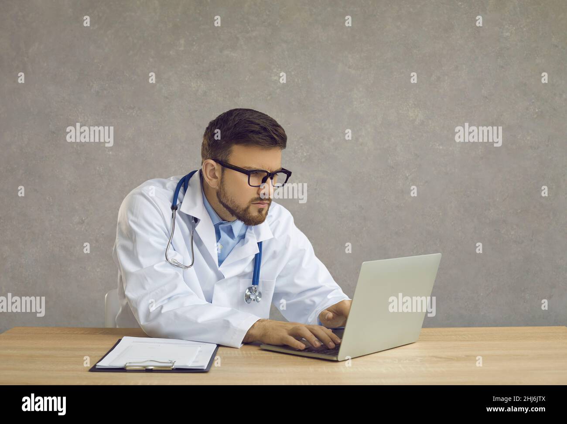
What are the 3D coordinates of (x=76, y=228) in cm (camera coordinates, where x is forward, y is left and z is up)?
(324, 127, -10)

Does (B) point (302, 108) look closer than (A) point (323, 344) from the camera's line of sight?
No

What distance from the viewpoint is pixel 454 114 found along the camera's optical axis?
3314 mm

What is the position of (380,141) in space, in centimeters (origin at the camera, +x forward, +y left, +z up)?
(331, -61, 44)

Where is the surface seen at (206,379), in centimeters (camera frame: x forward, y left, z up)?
(107, 16, -34)

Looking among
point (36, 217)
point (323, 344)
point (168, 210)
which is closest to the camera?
point (323, 344)

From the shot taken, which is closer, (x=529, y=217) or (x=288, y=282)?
(x=288, y=282)

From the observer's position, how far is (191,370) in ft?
3.68

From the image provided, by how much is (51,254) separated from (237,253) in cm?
190

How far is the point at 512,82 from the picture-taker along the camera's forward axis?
3.33 metres

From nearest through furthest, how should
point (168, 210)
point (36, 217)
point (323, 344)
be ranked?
point (323, 344), point (168, 210), point (36, 217)

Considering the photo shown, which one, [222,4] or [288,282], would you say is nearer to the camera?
[288,282]

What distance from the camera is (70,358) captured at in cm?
123

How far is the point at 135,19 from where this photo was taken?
3.22m

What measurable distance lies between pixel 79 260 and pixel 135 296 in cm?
193

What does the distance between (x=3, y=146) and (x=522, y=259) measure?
332cm

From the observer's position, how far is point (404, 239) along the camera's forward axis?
11.0 ft

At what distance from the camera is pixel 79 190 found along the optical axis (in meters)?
3.24

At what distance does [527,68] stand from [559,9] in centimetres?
42

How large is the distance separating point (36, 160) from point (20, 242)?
0.51 m

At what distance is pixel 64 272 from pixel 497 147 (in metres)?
2.82

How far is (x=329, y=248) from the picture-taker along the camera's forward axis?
3.32m

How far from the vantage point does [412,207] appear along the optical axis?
3.33 meters
